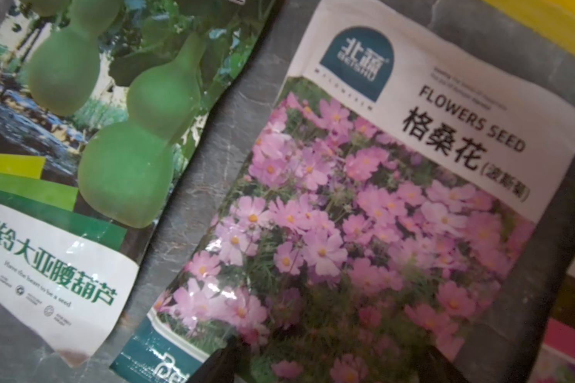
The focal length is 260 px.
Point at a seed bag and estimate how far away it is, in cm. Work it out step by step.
Position in the image: (361, 247)
Opposite edges: (234, 182), (475, 319)
Span in the image = √((475 - 234)² + (319 - 182)²) = 277 px
Real span ≈ 10.2 cm
Depth = focal length · real span / span in the image = 260 · 10.2 / 277 = 9.6 cm
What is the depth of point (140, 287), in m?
0.107
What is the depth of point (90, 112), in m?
0.108
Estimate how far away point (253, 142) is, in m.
0.106
